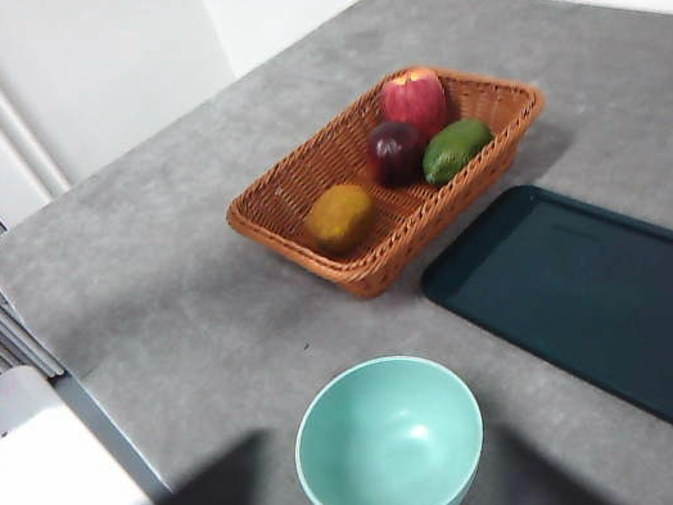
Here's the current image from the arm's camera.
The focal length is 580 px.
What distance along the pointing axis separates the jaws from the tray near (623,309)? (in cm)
Measured along the approach axis, the fingertips are short of the tray near (623,309) by 30.9 cm.
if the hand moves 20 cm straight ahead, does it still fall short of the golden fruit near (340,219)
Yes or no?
yes
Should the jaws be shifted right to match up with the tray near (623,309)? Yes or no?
yes
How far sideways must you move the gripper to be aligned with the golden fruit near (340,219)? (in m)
In the left-right direction, the golden fruit near (340,219) is displaced from the claw by 0.032 m left.
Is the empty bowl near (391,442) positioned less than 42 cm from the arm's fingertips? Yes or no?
yes
